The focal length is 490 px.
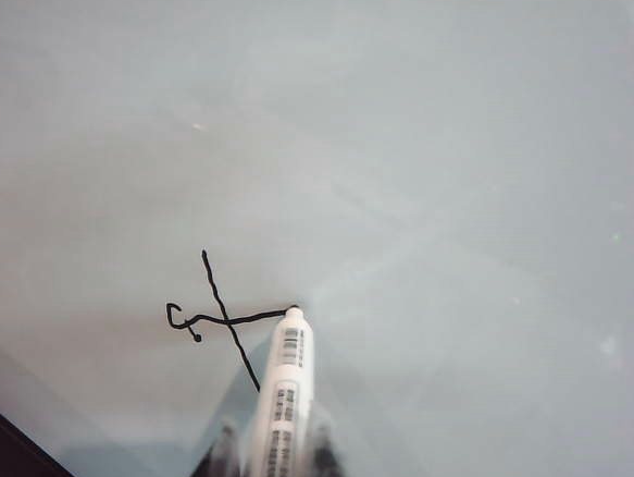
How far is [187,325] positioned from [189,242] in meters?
0.04

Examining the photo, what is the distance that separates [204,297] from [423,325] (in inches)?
3.77

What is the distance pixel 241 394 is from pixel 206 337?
31 mm

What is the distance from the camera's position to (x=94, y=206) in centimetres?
22.8

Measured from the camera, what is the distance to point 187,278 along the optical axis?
0.22 meters

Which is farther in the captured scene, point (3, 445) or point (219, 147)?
point (3, 445)

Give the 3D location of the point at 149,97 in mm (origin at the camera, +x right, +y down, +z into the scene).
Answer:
(-68, -57, 203)

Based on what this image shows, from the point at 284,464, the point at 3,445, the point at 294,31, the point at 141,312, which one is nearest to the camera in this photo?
the point at 284,464

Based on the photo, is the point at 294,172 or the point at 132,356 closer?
the point at 294,172

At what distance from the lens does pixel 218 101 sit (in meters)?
0.19

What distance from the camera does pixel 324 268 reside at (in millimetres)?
190

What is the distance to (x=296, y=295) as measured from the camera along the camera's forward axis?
0.651 ft

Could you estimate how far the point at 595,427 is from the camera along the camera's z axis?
0.16 meters

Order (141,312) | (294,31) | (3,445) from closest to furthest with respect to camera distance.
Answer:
(294,31), (141,312), (3,445)

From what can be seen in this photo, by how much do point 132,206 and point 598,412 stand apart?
196mm

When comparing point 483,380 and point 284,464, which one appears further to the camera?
point 483,380

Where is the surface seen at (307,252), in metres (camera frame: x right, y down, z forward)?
(-0.004, 0.005, 0.190)

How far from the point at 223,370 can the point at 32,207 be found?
125 millimetres

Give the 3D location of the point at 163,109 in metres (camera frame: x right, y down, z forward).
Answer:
(-0.062, -0.052, 0.201)

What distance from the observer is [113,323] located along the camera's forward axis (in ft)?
0.81

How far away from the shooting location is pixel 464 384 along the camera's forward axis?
181 millimetres

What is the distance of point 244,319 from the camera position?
0.698ft

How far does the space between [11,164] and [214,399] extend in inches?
5.93
